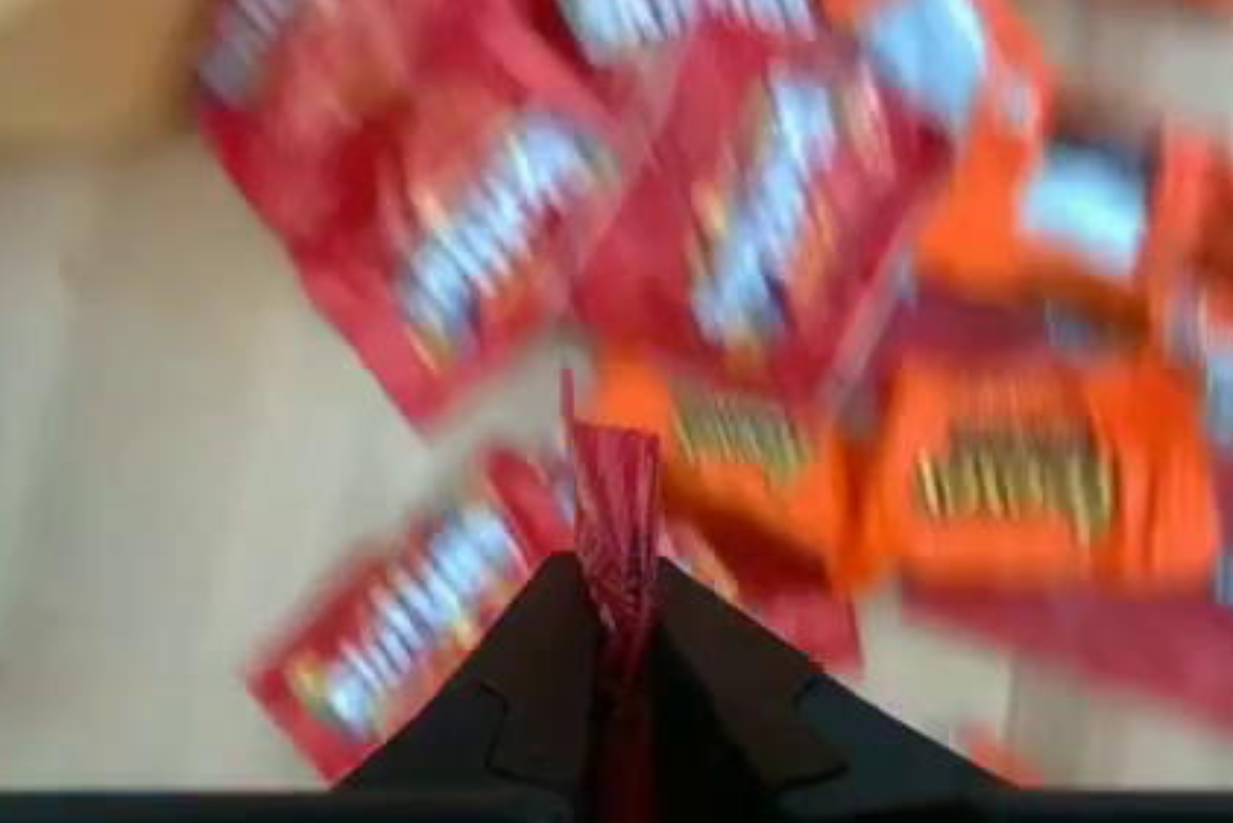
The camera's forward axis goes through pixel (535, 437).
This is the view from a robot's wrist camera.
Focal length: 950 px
Where in 3D space is the red candy packet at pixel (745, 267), relative to the camera? Use the camera axes x right, y up, z forward and give the answer in m. (0.046, 0.038, 0.210)
